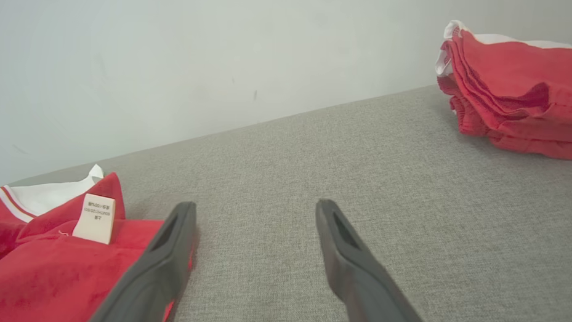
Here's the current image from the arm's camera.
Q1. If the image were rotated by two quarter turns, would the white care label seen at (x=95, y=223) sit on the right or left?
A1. right

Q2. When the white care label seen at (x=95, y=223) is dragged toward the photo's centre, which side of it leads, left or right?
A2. right

